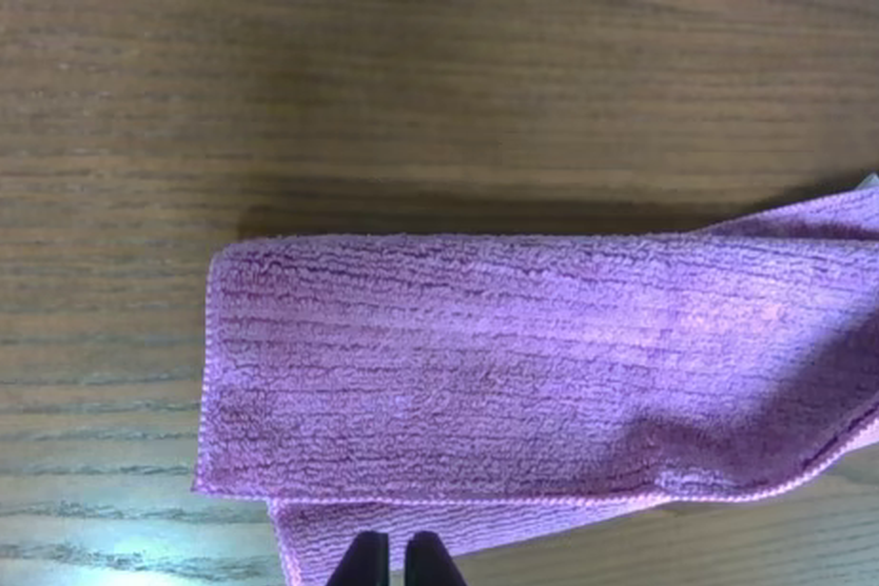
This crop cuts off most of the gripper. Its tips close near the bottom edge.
> Is it a move to the right to line the TCP up with the cloth located at (491, 390)? Yes or no?
yes
> How far is the cloth located at (491, 390) from where the picture was taken (millimeters)? No need to be exact.
approximately 204mm
